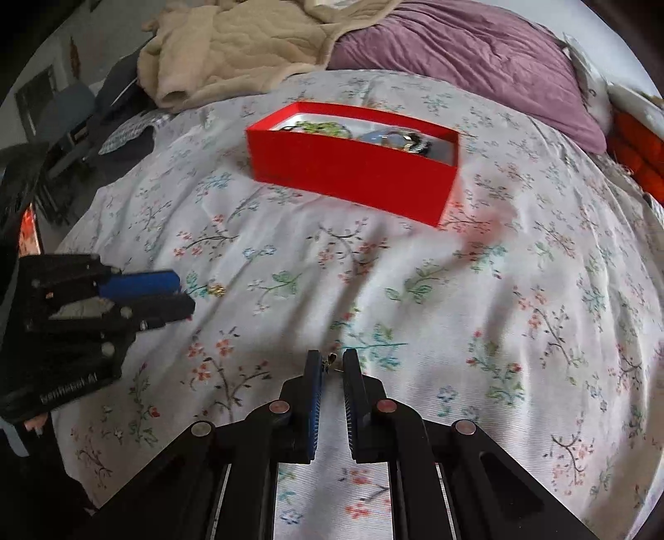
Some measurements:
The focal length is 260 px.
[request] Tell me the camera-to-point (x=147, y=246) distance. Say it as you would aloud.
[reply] nineteen centimetres
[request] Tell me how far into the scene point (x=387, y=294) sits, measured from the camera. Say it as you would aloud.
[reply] fifteen centimetres
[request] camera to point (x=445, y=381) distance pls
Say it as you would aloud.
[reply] twelve centimetres
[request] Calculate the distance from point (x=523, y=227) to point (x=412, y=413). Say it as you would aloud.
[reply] twenty centimetres
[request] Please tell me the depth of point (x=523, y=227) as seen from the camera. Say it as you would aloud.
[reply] eighteen centimetres
